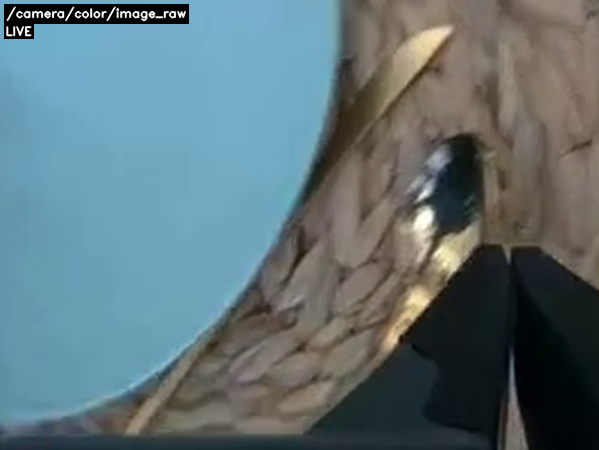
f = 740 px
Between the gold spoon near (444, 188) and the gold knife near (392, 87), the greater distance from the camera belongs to the gold knife.
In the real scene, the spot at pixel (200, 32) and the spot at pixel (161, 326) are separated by 11.7 cm, point to point.
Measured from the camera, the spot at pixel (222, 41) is 29.8 cm away.
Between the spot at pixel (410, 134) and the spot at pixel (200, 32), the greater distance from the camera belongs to the spot at pixel (200, 32).
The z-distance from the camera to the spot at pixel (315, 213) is 27.5 cm.
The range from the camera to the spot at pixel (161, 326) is 29.3 cm.
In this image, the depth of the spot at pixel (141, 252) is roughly 31.0 cm.
